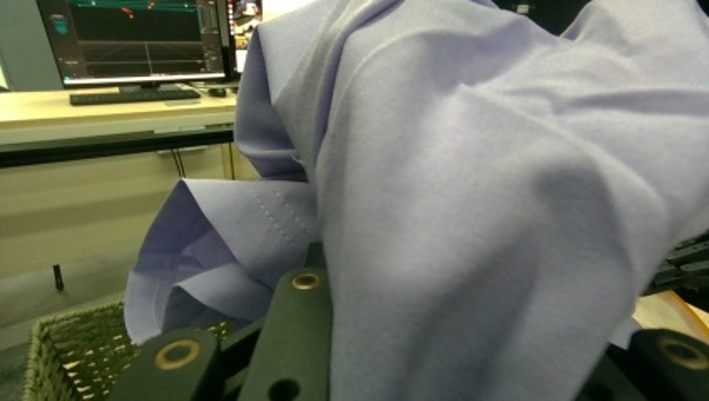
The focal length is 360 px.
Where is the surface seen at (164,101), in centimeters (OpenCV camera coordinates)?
(-71.3, -37.5, 135.4)

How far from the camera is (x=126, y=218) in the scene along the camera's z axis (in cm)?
130.0

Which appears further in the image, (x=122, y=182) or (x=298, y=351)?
(x=122, y=182)

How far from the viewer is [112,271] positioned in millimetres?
1603

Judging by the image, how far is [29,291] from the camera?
1.456 meters

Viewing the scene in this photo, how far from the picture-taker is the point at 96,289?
1492 mm

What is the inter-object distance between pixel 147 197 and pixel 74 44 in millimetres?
649

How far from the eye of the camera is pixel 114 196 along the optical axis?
1.251m

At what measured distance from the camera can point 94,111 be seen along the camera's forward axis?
1.177m

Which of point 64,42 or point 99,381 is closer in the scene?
point 99,381

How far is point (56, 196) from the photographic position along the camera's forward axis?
3.780 feet

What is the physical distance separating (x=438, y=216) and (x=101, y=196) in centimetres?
146.3

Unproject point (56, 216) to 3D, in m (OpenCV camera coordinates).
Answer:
(-0.973, 0.050, 1.171)

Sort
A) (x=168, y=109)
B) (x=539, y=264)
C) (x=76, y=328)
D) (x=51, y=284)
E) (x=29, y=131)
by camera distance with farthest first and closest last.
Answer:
(x=51, y=284)
(x=168, y=109)
(x=29, y=131)
(x=76, y=328)
(x=539, y=264)

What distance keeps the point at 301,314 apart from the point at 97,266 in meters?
1.942

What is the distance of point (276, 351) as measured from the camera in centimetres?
6.2

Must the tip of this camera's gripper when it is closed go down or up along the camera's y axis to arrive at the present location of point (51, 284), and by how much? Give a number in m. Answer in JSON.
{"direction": "down", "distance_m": 0.342}

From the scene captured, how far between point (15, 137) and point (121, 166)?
0.273m

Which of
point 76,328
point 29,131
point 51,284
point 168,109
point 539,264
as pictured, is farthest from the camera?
point 51,284

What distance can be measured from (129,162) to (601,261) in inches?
56.84

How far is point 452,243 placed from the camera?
57mm

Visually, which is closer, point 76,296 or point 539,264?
point 539,264

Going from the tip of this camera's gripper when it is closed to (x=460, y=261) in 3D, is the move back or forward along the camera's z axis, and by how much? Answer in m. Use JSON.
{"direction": "back", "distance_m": 0.057}

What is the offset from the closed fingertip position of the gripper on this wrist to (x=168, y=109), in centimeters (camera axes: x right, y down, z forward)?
(-64.9, -32.1, 112.3)

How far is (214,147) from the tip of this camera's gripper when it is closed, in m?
1.419

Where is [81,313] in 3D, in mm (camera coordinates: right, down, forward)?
(-254, 104, 333)

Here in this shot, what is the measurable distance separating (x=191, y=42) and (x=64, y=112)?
629 millimetres
